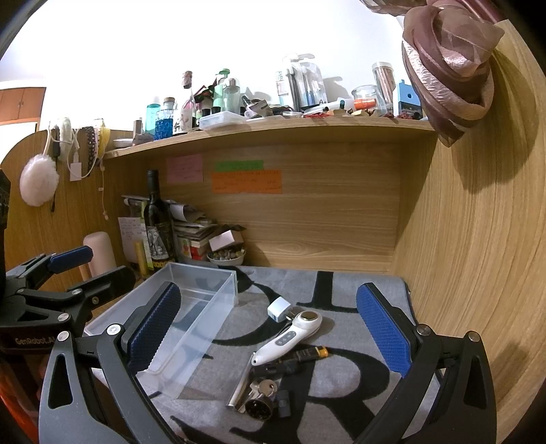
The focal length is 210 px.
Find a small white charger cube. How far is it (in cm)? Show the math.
Pixel: (279, 309)
Endpoints: (272, 319), (286, 300)
Apparent size = √((286 − 272)² + (319 − 300)²) = 24 px
True size ≈ 4.2 cm
Depth = focal length × true size ÷ apparent size = 210 × 4.2 ÷ 24 = 36.8 cm
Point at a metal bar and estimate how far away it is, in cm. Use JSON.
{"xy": [239, 388], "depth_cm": 21.1}
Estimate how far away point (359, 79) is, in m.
0.43
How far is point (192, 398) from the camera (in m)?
0.20
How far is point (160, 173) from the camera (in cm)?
64.5
